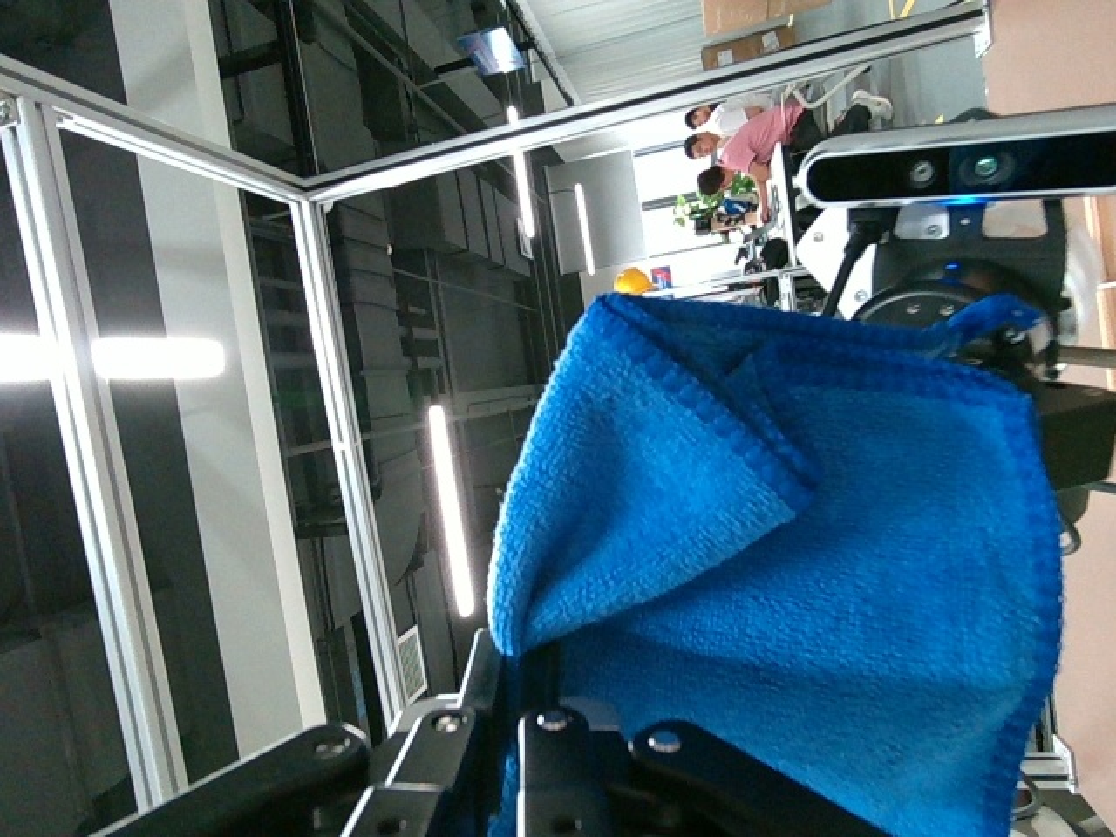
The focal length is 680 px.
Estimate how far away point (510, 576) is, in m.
0.14
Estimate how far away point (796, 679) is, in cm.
14.6
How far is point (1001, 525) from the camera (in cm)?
14.7
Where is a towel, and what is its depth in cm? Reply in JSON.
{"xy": [780, 527], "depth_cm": 14.6}
